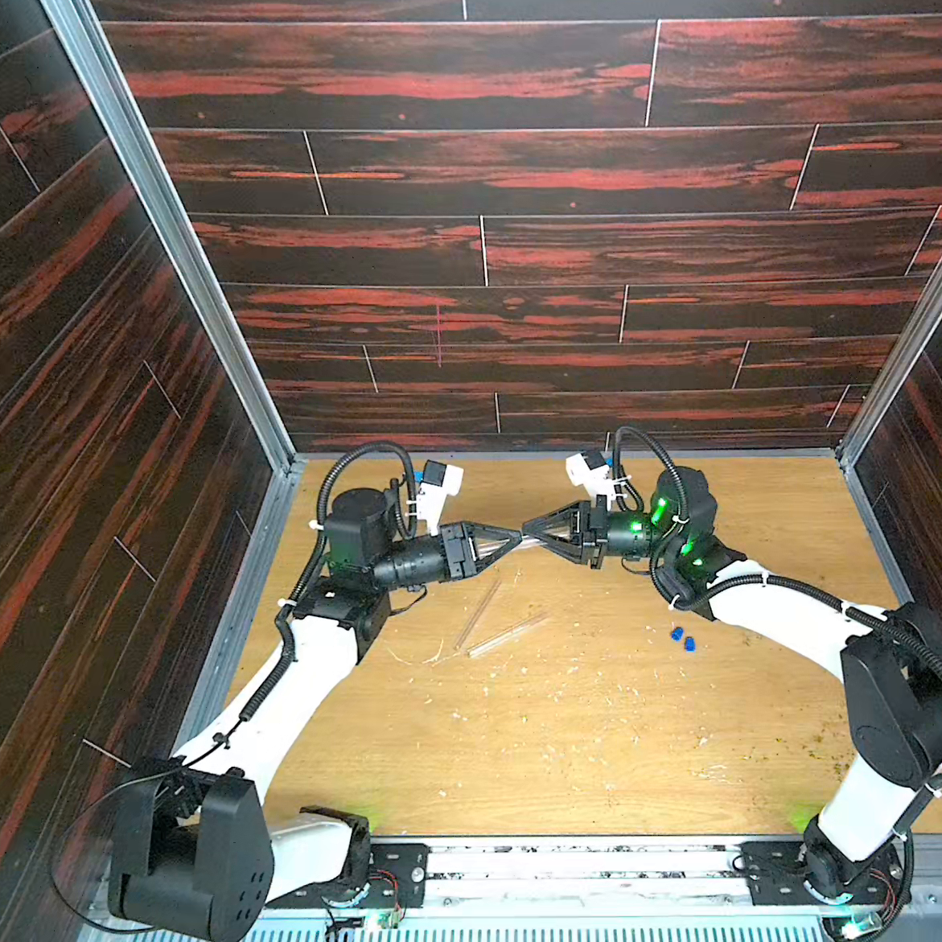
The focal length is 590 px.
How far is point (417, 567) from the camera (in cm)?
66.8
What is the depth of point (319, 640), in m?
0.554
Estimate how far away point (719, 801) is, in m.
0.808
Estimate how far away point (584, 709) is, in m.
0.893
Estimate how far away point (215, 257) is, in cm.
92.2
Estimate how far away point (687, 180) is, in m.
0.814
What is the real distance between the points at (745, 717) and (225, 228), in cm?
107.1
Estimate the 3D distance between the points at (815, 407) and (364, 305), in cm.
85.8
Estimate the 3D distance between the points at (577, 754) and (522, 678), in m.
0.142
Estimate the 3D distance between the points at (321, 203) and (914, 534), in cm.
111.0
